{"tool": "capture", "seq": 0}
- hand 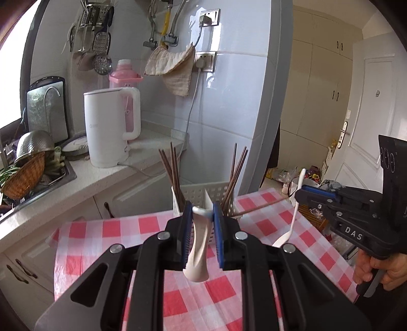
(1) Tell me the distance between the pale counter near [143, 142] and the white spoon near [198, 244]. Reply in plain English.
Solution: About 24.3 in apart.
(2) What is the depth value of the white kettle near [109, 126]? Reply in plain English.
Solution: About 15.9 in from the camera.
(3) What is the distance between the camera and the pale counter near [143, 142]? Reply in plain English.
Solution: It's 25.5 in away.
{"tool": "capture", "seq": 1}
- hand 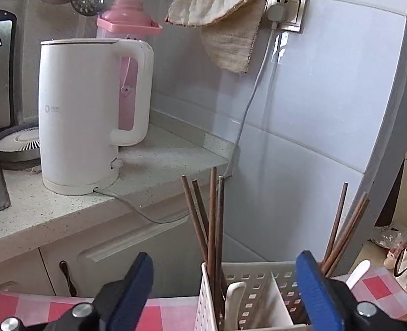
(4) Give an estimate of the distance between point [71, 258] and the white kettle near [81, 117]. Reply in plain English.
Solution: It's about 9.9 in.
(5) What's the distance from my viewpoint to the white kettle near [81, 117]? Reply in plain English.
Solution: The camera is 14.8 in from the white kettle near [81, 117].
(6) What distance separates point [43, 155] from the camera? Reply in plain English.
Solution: 15.7 in.
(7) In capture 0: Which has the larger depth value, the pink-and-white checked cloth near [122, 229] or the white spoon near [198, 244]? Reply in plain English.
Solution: The pink-and-white checked cloth lies farther out.
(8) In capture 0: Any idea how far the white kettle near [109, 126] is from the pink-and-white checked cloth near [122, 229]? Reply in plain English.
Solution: I'd say 11.8 in.
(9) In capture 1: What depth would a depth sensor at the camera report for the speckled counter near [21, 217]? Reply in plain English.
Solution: Estimated at 13.3 in.
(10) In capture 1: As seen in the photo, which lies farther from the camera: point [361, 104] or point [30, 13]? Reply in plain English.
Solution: Point [30, 13] is deeper.
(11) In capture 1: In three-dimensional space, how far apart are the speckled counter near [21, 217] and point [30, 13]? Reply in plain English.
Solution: Somewhere around 21.3 in.
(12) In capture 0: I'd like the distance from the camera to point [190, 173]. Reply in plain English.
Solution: Depth: 30.3 in.
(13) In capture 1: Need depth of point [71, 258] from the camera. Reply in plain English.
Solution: It's roughly 16.9 in from the lens.
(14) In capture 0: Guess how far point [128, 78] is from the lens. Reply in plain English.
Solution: Looks like 18.5 in.
